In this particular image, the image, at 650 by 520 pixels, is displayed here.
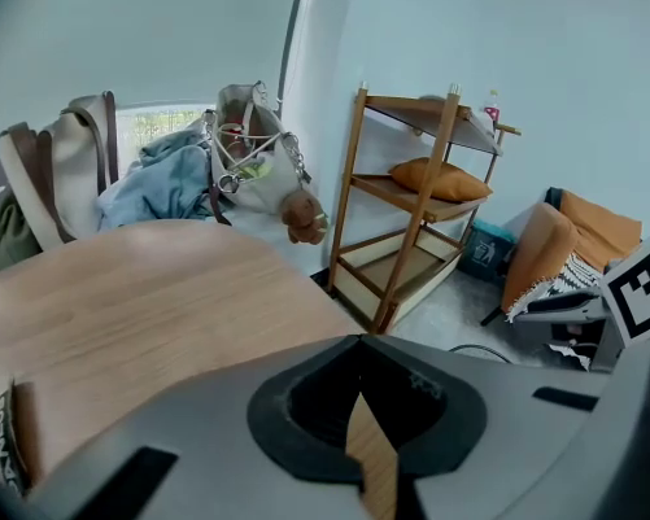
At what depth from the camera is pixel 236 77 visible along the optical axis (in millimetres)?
370

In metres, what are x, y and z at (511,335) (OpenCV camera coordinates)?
(0.804, 0.359, 0.611)

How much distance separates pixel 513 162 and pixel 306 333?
4.282 feet

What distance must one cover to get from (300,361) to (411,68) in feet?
2.544

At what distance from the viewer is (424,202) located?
341 millimetres

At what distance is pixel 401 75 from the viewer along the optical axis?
1.355ft

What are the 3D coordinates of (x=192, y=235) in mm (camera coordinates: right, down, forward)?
(-161, -27, 220)

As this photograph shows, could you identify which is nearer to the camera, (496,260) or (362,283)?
(362,283)

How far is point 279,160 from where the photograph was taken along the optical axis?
1.017 ft

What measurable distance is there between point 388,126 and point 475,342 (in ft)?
2.863

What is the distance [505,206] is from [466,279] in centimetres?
49.8

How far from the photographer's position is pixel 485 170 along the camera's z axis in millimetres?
847

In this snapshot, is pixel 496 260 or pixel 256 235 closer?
pixel 256 235

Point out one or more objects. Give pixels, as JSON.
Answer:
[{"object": "bar", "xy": [3, 438]}]

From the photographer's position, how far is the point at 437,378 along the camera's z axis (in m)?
0.060

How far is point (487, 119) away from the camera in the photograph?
1.041ft

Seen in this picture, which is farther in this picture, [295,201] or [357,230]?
[357,230]

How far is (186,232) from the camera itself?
8.79 inches
